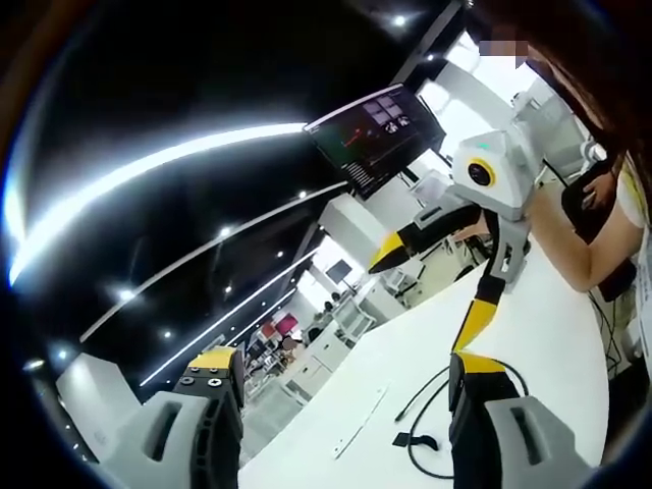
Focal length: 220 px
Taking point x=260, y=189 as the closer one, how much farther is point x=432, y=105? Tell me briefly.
Roughly 0.54m farther from the camera.
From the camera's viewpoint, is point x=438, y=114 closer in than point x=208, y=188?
No
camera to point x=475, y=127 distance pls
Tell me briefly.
I'd estimate 3.26m.
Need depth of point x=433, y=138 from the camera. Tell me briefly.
About 0.87m from the camera.
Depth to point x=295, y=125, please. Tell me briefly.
Roughly 1.94m from the viewpoint.
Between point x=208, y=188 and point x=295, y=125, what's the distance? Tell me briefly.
Just about 1.36m.
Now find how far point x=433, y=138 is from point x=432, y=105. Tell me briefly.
Roughly 4.05m.
